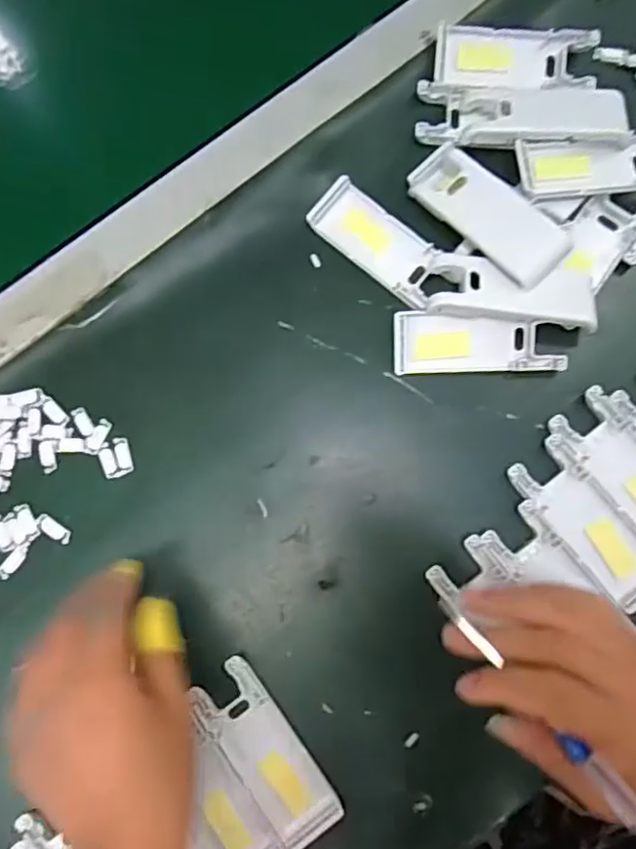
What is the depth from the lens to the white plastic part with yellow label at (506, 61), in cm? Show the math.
Edge pixels: (436, 37), (600, 42)
True size across the view ~ 11.0 cm
Size in pixels = sqrt((600 - 436)**2 + (42 - 37)**2) = 164 px
Focal length ~ 600 px
Depth = focal length * true size / size in pixels = 600 * 11.0 / 164 = 40.2 cm
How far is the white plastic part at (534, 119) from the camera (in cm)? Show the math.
Edge pixels: (415, 124), (629, 129)
True size across the view ~ 14.0 cm
Size in pixels = sqrt((629 - 415)**2 + (129 - 124)**2) = 214 px
Depth = focal length * true size / size in pixels = 600 * 14.0 / 214 = 39.3 cm
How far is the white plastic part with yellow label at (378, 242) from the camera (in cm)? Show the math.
Edge pixels: (312, 207), (425, 300)
True size across the view ~ 9.6 cm
Size in pixels = sqrt((425 - 312)**2 + (300 - 207)**2) = 146 px
Depth = focal length * true size / size in pixels = 600 * 9.6 / 146 = 39.5 cm
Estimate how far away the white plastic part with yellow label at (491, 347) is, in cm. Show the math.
Edge pixels: (393, 362), (567, 356)
True size across the view ~ 10.9 cm
Size in pixels = sqrt((567 - 393)**2 + (362 - 356)**2) = 174 px
Depth = focal length * true size / size in pixels = 600 * 10.9 / 174 = 37.6 cm
